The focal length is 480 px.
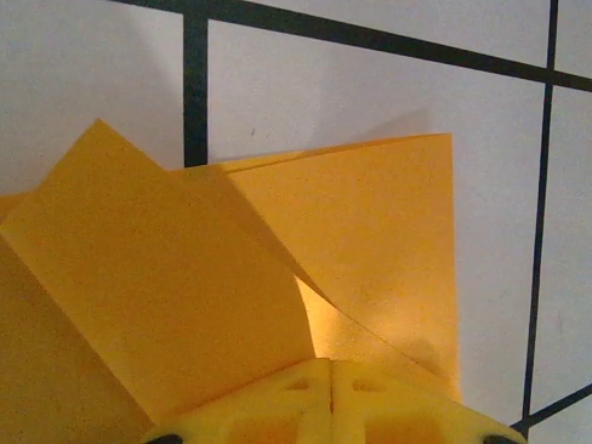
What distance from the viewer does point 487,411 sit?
0.419 ft

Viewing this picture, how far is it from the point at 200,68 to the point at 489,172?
7.6cm

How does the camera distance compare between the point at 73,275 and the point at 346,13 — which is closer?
the point at 73,275

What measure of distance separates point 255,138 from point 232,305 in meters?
0.028

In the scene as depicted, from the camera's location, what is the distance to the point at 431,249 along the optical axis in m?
0.104

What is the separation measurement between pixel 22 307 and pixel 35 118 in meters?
0.025

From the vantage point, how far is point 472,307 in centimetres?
11.9

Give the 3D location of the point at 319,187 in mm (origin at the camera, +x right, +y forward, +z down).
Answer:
(4, 86, -6)

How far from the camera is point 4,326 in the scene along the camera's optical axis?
65 mm

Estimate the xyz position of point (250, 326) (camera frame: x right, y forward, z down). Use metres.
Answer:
(-0.007, 0.081, 0.017)

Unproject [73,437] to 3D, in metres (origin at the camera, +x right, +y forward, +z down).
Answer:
(-0.033, 0.072, 0.032)

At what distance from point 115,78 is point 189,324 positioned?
0.125 feet

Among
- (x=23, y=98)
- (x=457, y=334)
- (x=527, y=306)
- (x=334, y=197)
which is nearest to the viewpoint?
(x=23, y=98)

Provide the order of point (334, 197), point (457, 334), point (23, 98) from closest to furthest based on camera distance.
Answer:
1. point (23, 98)
2. point (334, 197)
3. point (457, 334)

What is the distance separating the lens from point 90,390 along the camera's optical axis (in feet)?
0.236

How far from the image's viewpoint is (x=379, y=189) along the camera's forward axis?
0.094 meters

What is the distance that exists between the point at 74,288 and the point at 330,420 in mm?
40

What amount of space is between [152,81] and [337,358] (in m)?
0.059

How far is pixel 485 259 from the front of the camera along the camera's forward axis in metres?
0.120

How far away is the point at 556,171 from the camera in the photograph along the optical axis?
0.133 meters

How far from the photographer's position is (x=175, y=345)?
74 millimetres

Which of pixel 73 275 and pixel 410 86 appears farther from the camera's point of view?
pixel 410 86

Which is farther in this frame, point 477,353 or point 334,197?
point 477,353
